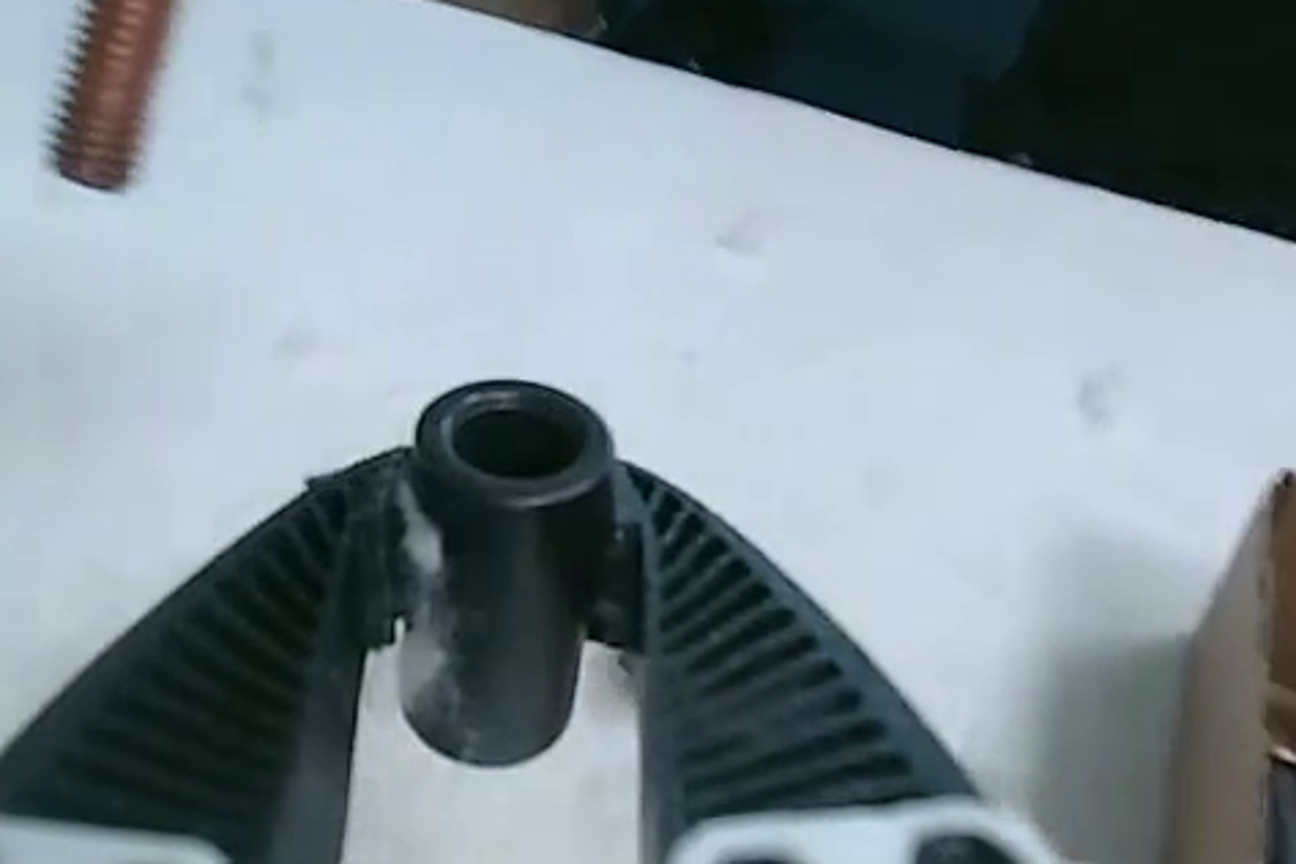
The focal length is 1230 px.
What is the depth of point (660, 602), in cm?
10.7
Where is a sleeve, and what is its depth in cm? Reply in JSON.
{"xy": [507, 581], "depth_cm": 11.7}
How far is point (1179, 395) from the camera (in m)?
0.345
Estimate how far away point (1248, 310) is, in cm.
38.2
